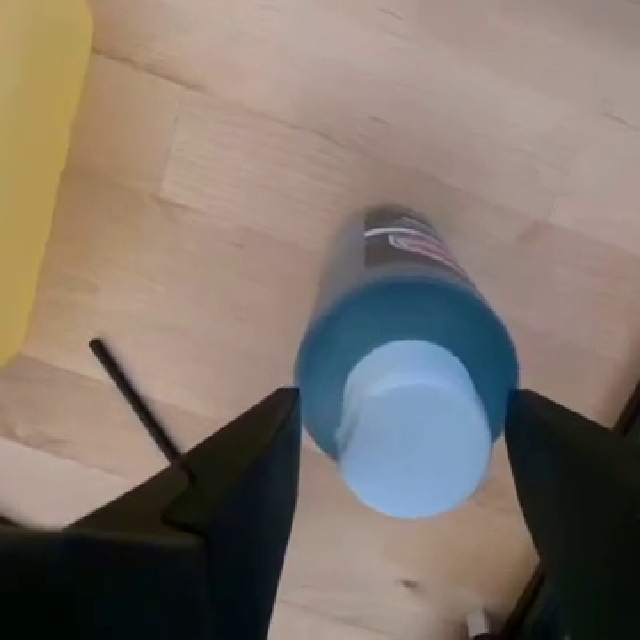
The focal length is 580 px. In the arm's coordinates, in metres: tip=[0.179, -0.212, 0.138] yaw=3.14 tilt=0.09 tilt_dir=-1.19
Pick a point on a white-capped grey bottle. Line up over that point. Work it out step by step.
White-capped grey bottle: pixel (408, 356)
Spot straight below the gripper: (412, 413)
Gap right in the picture ≈ -0.001 m
Gap up in the picture ≈ 0.011 m
Picture right, in the arm's axes = (cos(yaw), sin(yaw)) = (cos(3.14), sin(3.14)) = (-1.000, 0.002)
Picture up, in the arm's axes = (-sin(yaw), cos(yaw)) = (-0.002, -1.000)
Move = gap right · picture right + gap up · picture up = -0.001 · (-1.000, 0.002) + 0.011 · (-0.002, -1.000) = (0.001, -0.011) m
New position = tip + move = (0.179, -0.212) + (0.001, -0.011) = (0.180, -0.223) m
Distance to move = √(0.001² + (-0.011)²) = 0.011 m
Lined up already (within 0.02 m)? 0.011 < 0.02, so yes
